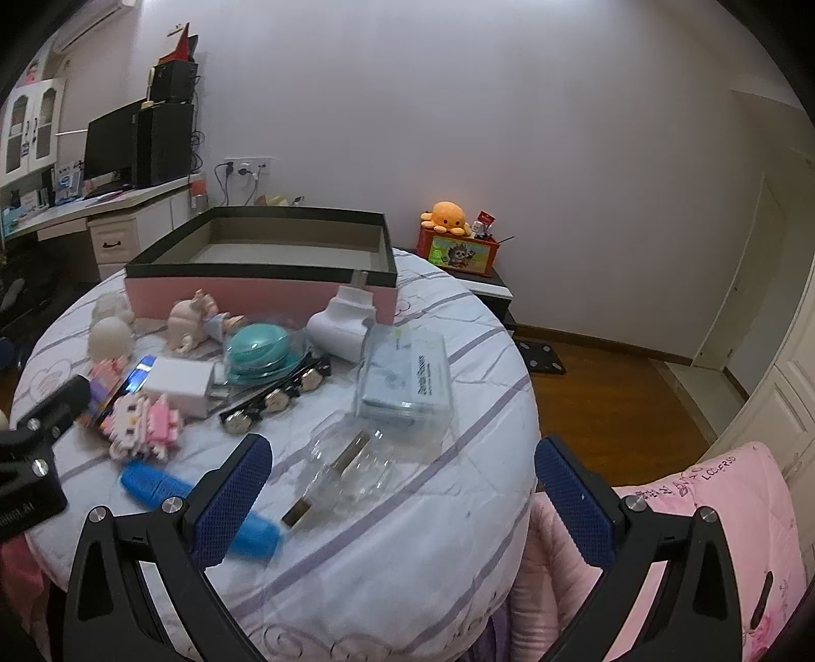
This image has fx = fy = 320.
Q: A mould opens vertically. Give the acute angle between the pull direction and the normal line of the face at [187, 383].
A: 7°
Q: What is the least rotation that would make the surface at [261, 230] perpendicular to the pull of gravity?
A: 77°
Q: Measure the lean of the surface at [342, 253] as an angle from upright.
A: 88°
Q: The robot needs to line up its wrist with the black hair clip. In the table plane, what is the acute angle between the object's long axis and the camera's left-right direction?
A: 57°
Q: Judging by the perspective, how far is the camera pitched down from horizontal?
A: 33°
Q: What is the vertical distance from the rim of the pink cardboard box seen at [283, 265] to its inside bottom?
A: 53 millimeters
